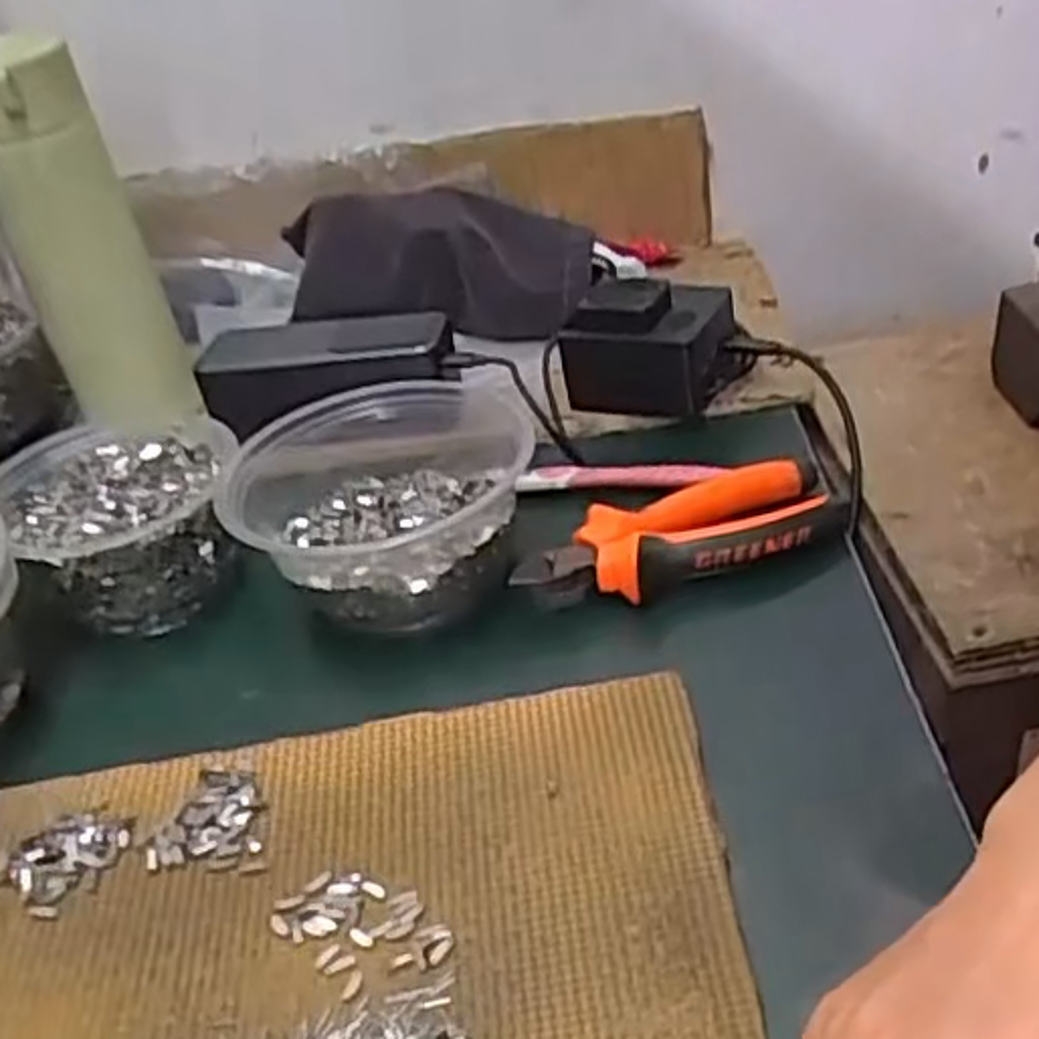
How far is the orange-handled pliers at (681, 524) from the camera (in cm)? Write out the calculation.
Edges: (514, 586), (839, 494)
Actual size across the line of sight ≈ 15.3 cm
Size in pixels = sqrt((839 - 514)^2 + (586 - 494)^2) = 338 px
Focal length ≈ 1170 px
Depth = focal length * actual size / size in pixels = 1170 * 15.3 / 338 = 53.0 cm
